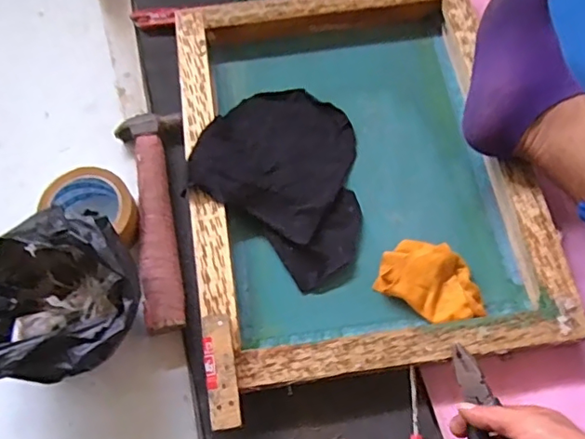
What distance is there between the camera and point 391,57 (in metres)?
0.697

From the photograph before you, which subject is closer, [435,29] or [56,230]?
[56,230]

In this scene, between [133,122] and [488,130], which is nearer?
[488,130]

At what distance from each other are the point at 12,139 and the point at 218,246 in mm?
295

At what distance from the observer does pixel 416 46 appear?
0.699 meters

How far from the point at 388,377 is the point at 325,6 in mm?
448

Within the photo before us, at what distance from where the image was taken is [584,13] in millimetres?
680

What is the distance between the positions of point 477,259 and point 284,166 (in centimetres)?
23.7

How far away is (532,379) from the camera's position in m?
0.544

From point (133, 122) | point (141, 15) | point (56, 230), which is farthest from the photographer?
point (141, 15)

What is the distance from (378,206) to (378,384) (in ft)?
0.643

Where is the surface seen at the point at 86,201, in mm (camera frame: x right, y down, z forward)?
(-235, -21, 626)

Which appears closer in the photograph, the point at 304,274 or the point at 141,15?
the point at 304,274

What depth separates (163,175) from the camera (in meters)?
0.610

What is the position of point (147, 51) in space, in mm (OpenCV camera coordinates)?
(-184, -213, 695)

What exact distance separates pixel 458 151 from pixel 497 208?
0.080 m

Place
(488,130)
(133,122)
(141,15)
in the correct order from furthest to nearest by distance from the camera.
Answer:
(141,15) → (133,122) → (488,130)

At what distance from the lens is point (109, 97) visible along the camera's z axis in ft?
2.216

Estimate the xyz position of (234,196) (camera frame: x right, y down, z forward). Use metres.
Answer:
(-0.062, -0.025, 0.592)

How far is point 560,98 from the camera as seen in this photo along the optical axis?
556 millimetres

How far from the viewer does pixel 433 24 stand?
695 millimetres

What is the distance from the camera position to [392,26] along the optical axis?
0.696 m

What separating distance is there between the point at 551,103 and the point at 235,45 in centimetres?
36.9
